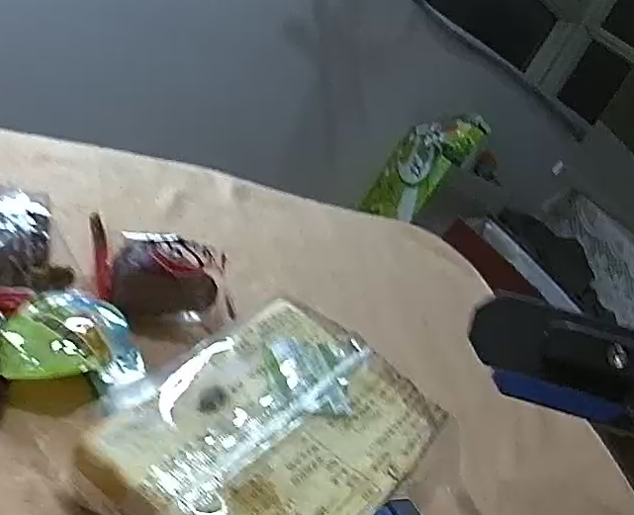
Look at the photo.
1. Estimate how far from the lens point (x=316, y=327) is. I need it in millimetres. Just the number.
224
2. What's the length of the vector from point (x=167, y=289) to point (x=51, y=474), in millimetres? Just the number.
93
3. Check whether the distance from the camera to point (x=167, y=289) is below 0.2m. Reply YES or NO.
NO
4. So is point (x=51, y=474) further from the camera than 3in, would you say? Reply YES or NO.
YES
